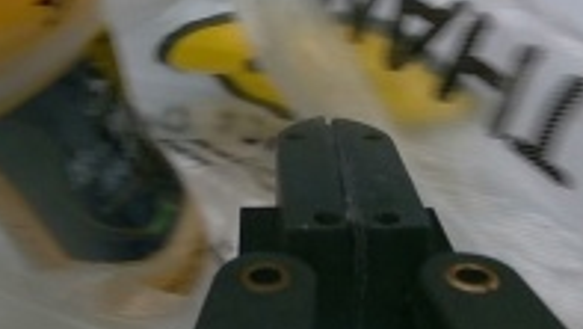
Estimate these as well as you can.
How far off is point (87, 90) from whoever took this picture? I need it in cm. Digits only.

14.0

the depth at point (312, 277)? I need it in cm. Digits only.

7.1

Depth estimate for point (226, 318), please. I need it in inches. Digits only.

2.6

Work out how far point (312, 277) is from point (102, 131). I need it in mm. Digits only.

94

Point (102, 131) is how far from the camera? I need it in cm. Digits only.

15.1

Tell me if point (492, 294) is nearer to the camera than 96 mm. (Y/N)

Y

